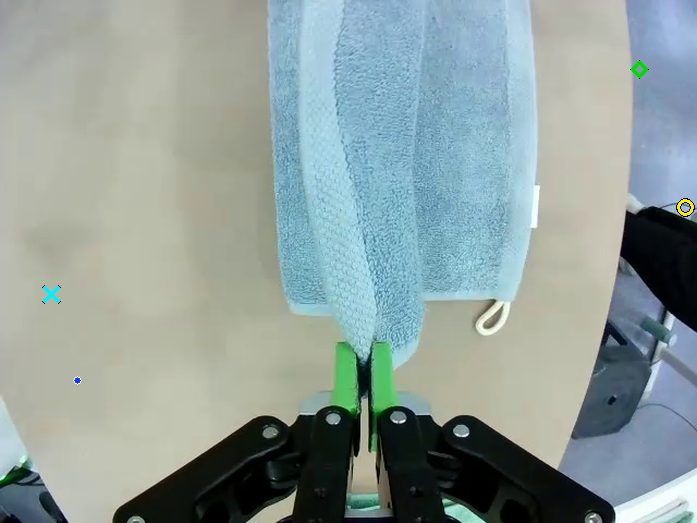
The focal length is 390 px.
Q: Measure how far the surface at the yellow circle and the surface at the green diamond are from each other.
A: About 23.9 inches apart.
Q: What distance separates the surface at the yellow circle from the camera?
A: Looks like 47.3 inches.
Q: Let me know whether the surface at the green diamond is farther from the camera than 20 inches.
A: Yes
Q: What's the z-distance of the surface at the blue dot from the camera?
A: It's roughly 11.1 inches from the lens.
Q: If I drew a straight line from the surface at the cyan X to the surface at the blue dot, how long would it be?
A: That's roughly 3.2 inches.
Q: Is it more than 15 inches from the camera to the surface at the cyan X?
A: No
